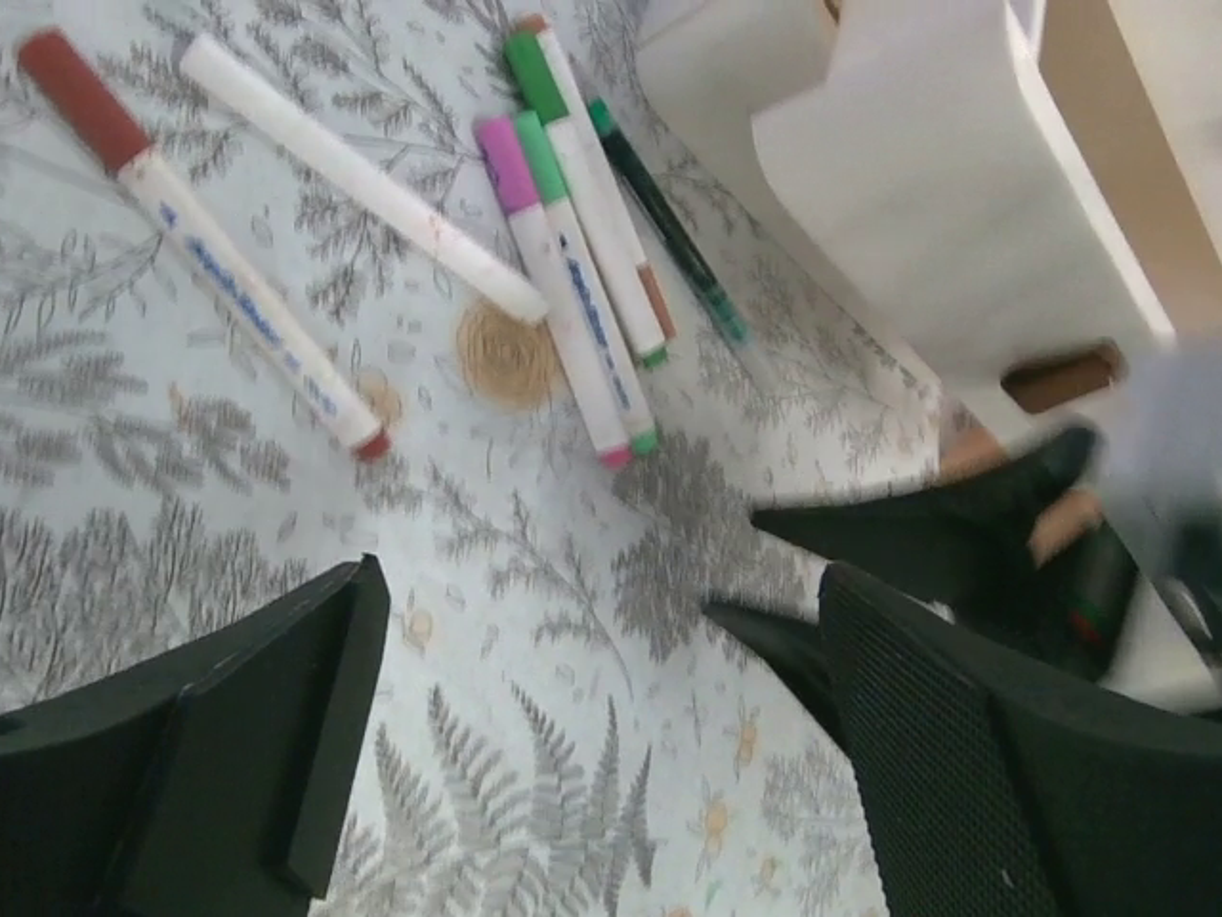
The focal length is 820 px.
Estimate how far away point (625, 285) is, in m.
0.297
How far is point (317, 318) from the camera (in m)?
0.229
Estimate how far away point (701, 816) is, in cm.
31.7
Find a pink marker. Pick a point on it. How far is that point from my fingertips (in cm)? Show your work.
Where the fingertips would meet: at (597, 571), depth: about 14.9 cm
Pink marker: at (495, 132), depth: about 26.8 cm
Ahead = object depth - fingertip depth = 26.8 - 14.9 = 11.9 cm
Right of the fingertips: about -3.5 cm
Down from the fingertips: about -12.8 cm
Total distance = sqrt(ahead^2 + right^2 + down^2) = sqrt(11.9^2 + (-3.5)^2 + (-12.8)^2) = 17.8 cm
